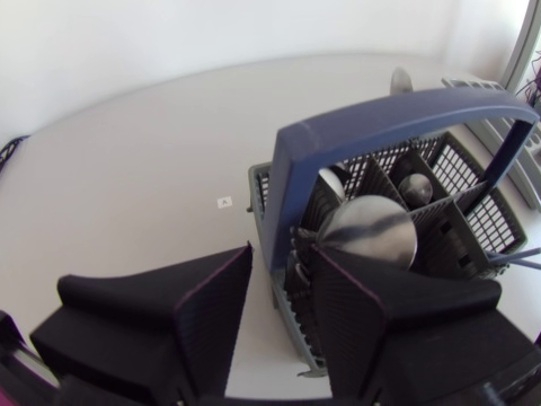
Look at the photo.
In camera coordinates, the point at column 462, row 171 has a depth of 21.3 cm.
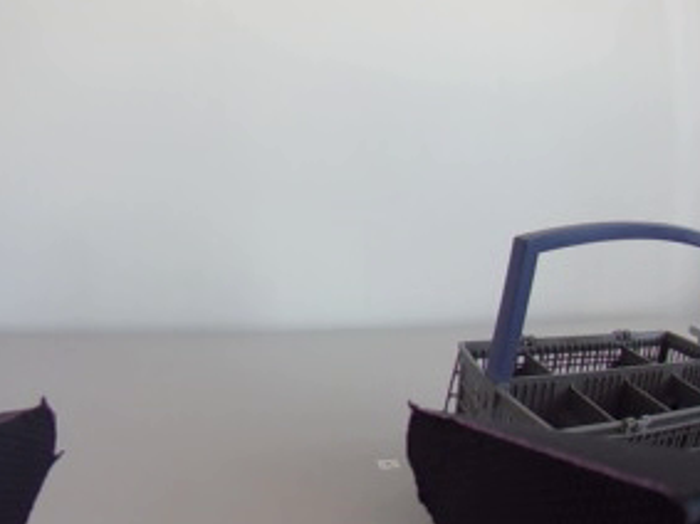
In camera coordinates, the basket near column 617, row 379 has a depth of 33.8 cm.
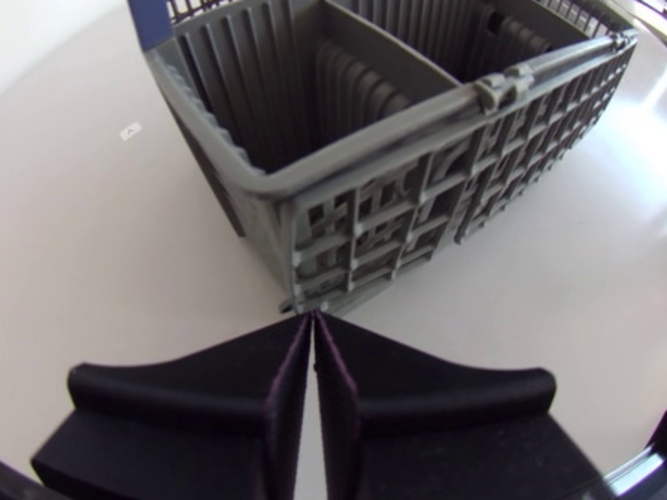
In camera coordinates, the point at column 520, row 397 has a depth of 3.9 cm.
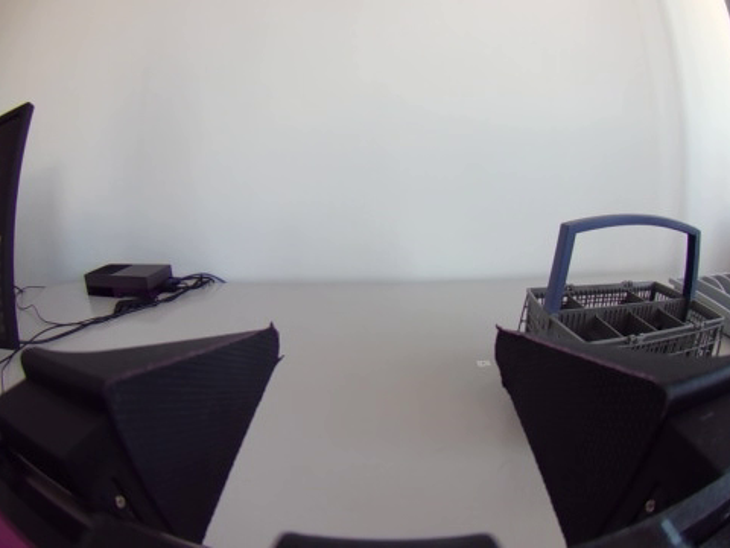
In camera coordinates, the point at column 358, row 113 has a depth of 71.7 cm.
